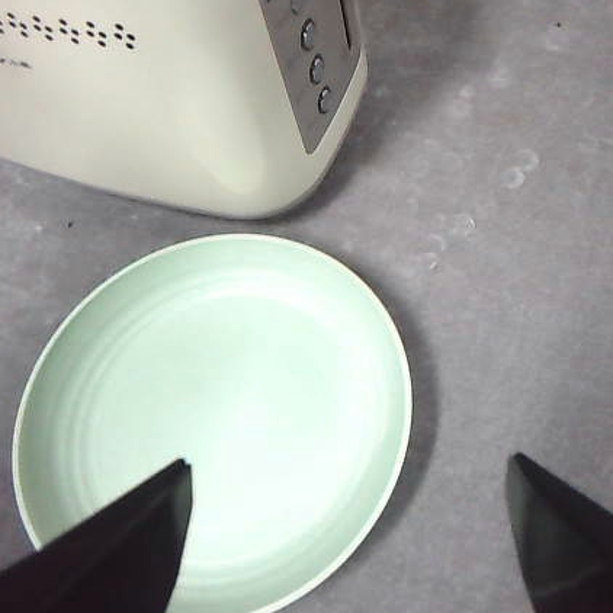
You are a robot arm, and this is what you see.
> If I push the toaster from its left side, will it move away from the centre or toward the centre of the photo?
Toward the centre
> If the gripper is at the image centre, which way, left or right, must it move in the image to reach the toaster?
Left
